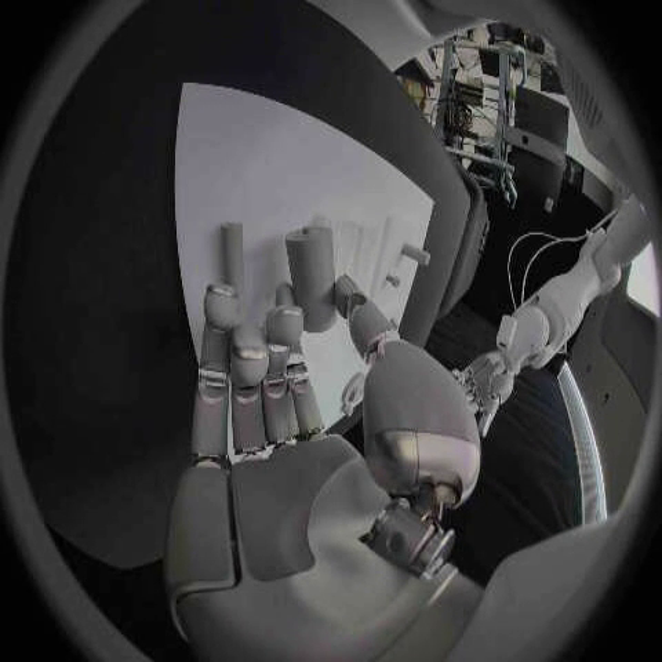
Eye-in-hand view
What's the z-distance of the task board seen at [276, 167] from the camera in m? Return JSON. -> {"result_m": 0.113}
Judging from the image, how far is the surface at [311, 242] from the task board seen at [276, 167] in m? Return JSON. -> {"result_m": 0.055}
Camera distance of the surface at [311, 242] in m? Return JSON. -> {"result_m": 0.117}
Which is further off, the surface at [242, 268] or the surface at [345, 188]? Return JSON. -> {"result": "surface at [345, 188]"}
